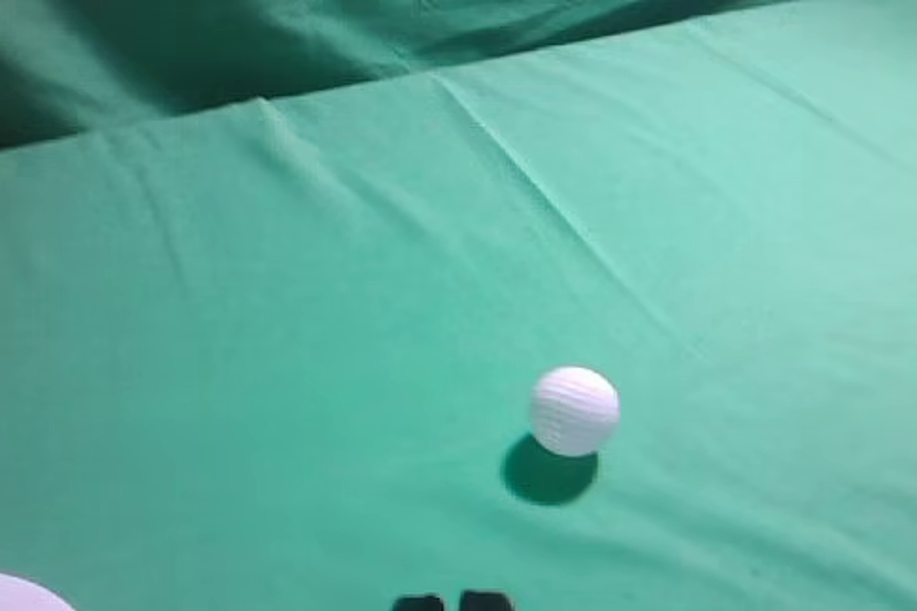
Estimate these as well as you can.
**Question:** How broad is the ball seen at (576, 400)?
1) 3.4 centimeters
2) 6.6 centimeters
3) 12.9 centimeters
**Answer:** 1

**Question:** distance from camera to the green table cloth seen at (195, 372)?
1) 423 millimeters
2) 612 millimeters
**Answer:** 1

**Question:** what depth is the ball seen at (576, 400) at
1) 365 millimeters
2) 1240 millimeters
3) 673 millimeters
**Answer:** 1

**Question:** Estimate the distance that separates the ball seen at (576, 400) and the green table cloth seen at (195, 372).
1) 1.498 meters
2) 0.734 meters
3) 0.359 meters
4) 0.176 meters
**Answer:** 4

